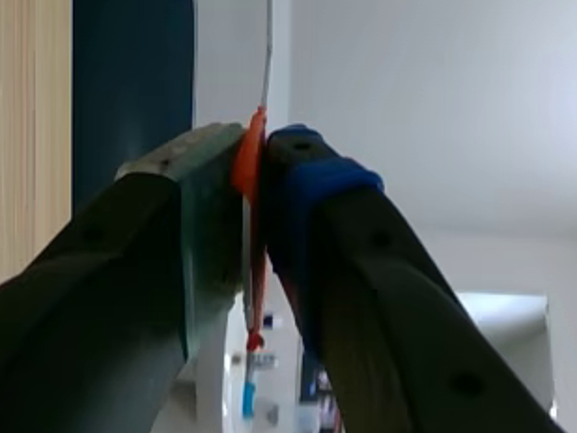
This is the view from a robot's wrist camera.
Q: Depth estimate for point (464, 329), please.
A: 7.4 centimeters
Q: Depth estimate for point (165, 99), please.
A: 61.0 centimeters
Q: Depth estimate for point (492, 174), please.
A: 228.9 centimeters
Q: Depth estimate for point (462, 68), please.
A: 175.0 centimeters
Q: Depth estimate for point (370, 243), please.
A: 9.2 centimeters
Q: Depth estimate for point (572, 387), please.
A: 259.3 centimeters
